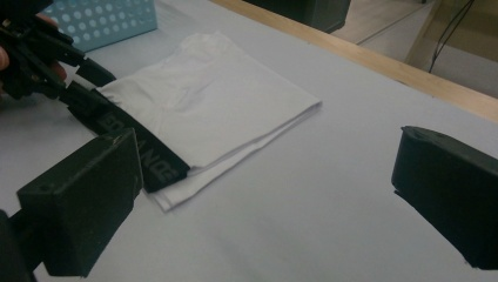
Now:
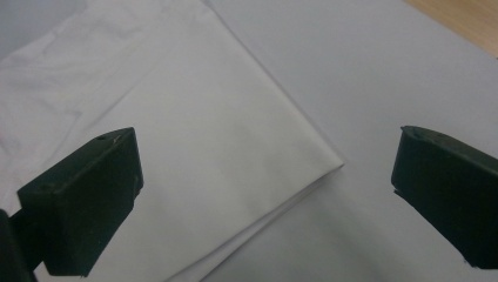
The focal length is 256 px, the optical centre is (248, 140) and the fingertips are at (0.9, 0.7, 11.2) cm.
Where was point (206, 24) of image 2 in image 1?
[246, 59]
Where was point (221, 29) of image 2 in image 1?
[254, 61]
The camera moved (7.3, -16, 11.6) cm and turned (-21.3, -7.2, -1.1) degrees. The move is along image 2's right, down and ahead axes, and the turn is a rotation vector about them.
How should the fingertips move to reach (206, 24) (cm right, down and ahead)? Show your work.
Match in image 1: (246, 59)
Lens distortion: small
With the camera's turn undone = (246, 59) rotated by (21.3, 7.2, 1.1) degrees = (285, -67)
Parallax in y = -67 − 24 = -91 px
Pixels from centre = -67 − 140 = -207 px
Depth = (focal length × move down − pixels from centre × move ahead) / parallax = (256 × (-16) − (-207) × 11.6) / (-91) = (-4096 − (-2401.2)) / (-91) = -1694.8 / (-91) = 18.6 cm
Right of the camera = (x − centre x) × depth / focal length = (206 − 248) × 18.6 / 256 = -3.1 cm
Down from the camera = (y − centre y) × depth / focal length = (24 − 140) × 18.6 / 256 = -8.4 cm
From the fingertips = (right, down, depth) − fingertips = (-3.1, -8.4, 18.6) − (0.9, 0.7, 11.2) = (-4.0, -9.1, 7.4) cm
Between the fingers? no
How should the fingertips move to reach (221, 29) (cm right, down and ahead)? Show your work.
Match in image 1: (254, 61)
Lens distortion: small
With the camera's turn undone = (254, 61) rotated by (21.3, 7.2, 1.1) degrees = (295, -65)
Parallax in y = -65 − 29 = -94 px
Pixels from centre = -65 − 140 = -205 px
Depth = (focal length × move down − pixels from centre × move ahead) / parallax = (256 × (-16) − (-205) × 11.6) / (-94) = (-4096 − (-2378)) / (-94) = -1718 / (-94) = 18.3 cm
Right of the camera = (x − centre x) × depth / focal length = (221 − 248) × 18.3 / 256 = -1.9 cm
Down from the camera = (y − centre y) × depth / focal length = (29 − 140) × 18.3 / 256 = -7.9 cm
From the fingertips = (right, down, depth) − fingertips = (-1.9, -7.9, 18.3) − (0.9, 0.7, 11.2) = (-2.8, -8.6, 7.1) cm
Between the fingers? no
